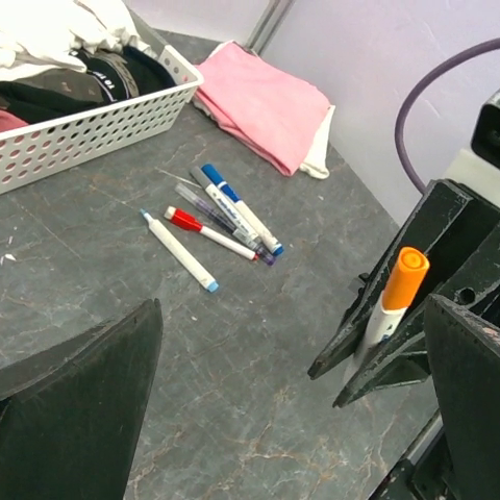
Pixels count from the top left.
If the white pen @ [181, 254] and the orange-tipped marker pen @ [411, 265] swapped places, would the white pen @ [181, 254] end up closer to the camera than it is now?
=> Yes
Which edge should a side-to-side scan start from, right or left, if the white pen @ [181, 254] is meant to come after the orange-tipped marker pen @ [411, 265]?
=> Right
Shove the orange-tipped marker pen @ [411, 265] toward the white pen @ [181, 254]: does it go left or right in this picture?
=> Left
